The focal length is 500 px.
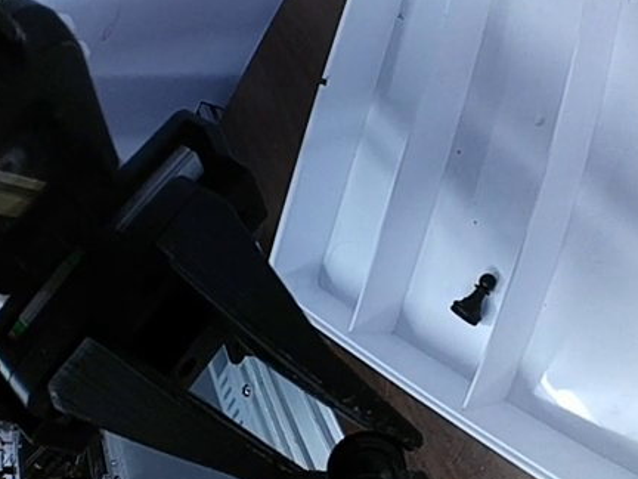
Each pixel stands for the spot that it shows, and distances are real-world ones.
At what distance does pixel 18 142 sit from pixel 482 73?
0.240 metres

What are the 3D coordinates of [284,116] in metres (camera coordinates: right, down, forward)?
(-0.030, -0.104, 0.414)

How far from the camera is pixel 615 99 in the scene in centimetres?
18.4

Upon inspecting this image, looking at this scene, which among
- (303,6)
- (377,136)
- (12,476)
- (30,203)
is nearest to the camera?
(30,203)

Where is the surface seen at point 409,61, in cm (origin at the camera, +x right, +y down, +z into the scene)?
(5.5, -11.0, 29.4)

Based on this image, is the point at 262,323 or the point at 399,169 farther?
the point at 399,169

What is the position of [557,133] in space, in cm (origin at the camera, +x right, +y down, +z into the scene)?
(9.2, -4.1, 17.6)

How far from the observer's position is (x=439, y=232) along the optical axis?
258mm

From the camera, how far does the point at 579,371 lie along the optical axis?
183 mm

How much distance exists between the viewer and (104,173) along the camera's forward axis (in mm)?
87

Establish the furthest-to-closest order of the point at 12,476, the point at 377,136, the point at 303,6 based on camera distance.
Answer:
1. the point at 12,476
2. the point at 303,6
3. the point at 377,136

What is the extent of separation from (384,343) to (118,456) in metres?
0.614

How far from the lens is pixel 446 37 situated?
23.8 cm

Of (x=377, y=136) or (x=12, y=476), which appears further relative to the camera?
(x=12, y=476)

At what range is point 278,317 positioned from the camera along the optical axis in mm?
114

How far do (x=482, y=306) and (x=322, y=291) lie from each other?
0.120 meters

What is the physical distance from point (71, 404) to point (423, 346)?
0.629ft

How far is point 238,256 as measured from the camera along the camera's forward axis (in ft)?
0.386

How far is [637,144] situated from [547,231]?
5.4 cm

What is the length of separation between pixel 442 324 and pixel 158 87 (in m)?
0.448

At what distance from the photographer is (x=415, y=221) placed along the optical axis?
0.850 feet

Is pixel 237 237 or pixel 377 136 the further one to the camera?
pixel 377 136

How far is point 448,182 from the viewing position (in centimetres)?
25.7
